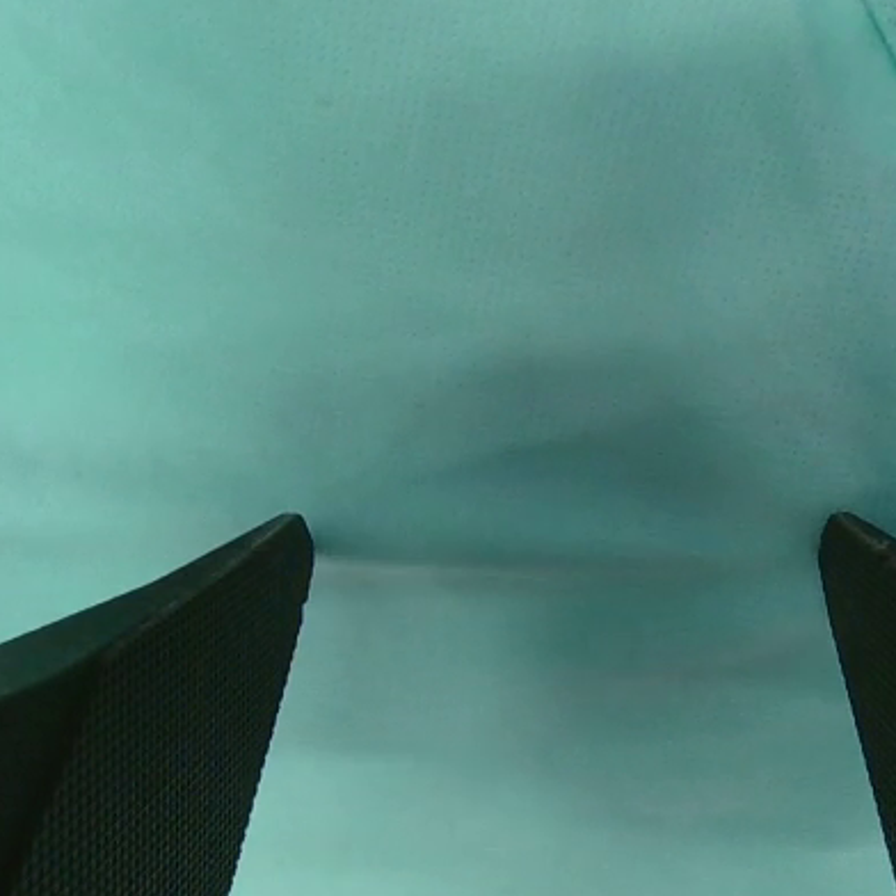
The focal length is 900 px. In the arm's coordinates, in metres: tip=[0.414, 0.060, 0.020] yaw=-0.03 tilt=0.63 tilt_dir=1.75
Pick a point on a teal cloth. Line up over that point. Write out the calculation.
Teal cloth: pixel (563, 229)
Spot straight below the gripper: (572, 517)
Error right in the image ≈ -0.001 m
Error up in the image ≈ 0.049 m
Image right, in the arm's axes = (cos(yaw), sin(yaw)) = (cos(-0.03), sin(-0.03)) = (1.000, -0.030)
Image up, in the arm's axes = (-sin(yaw), cos(yaw)) = (0.030, 1.000)
Move = error right × image right + error up × image up = -0.001 × (1.000, -0.030) + 0.049 × (0.030, 1.000) = (0.000, 0.049) m
Target = tip + move = (0.414, 0.060) + (0.000, 0.049) = (0.414, 0.109) m
Distance to move = √(0.000² + 0.049²) = 0.049 m
Already lined up (within 0.02 m)? 0.049 ≥ 0.02, so no
